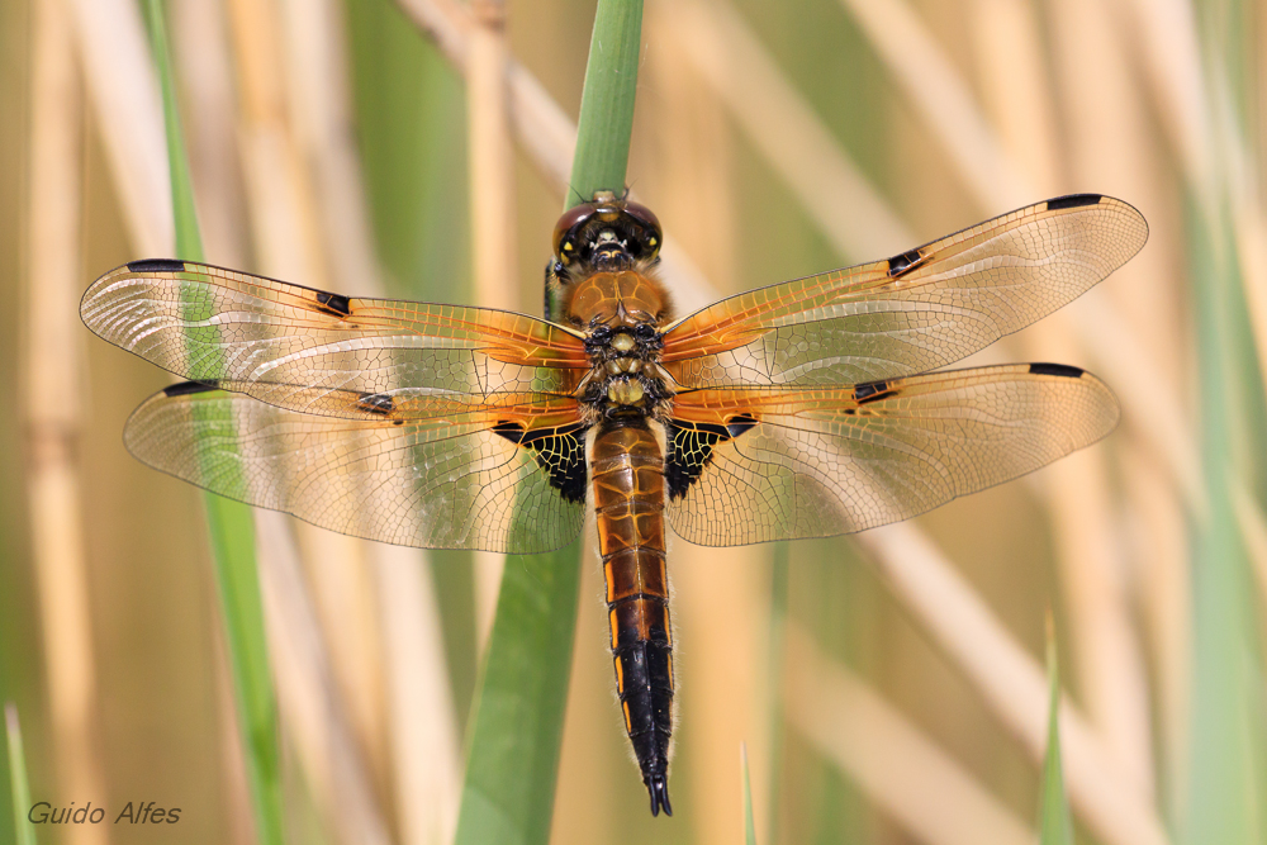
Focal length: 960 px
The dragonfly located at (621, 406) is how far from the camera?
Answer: 0.069 metres
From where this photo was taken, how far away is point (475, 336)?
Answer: 0.065 metres
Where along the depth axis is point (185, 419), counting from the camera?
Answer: 0.063 metres
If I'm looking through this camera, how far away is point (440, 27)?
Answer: 0.071 metres
